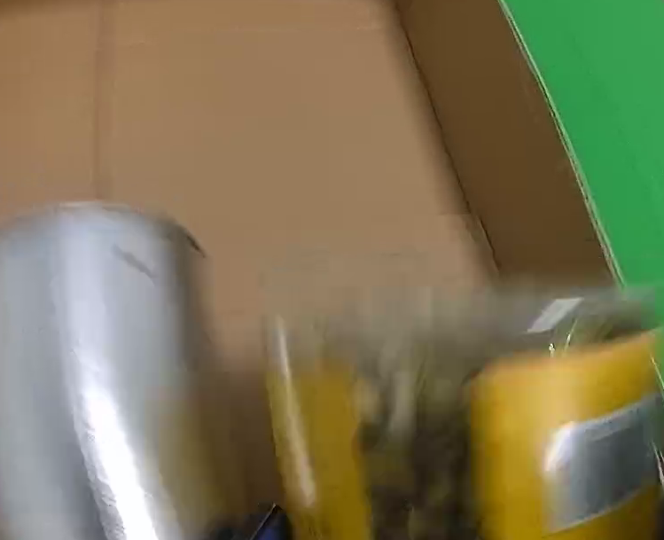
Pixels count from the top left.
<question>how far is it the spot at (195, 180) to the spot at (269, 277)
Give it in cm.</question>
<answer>Looks like 5.5 centimetres.</answer>
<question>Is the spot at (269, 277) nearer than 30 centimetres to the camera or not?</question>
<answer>yes</answer>
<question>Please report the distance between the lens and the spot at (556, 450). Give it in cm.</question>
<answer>That's 7.8 centimetres.</answer>
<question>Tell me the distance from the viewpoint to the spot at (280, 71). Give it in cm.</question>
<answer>It's about 26.7 centimetres away.</answer>
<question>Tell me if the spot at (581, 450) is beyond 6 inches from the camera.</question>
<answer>no</answer>
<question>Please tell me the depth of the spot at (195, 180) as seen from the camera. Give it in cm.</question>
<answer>Approximately 23.1 centimetres.</answer>
